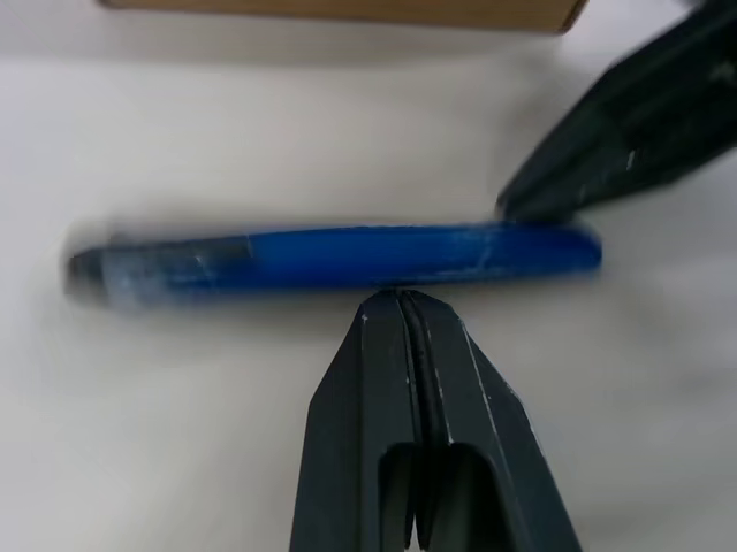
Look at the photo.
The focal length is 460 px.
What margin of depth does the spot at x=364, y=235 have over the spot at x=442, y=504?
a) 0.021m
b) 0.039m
b) 0.039m
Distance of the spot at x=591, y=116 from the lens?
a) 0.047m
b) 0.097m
b) 0.097m
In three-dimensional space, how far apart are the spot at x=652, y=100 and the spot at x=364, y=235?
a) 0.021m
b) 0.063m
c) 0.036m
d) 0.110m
b) 0.063m
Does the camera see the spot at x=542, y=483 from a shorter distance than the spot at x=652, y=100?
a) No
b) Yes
b) Yes
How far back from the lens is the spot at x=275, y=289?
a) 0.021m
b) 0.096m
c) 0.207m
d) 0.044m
b) 0.096m
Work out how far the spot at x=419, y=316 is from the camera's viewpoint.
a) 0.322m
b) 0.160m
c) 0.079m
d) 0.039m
c) 0.079m
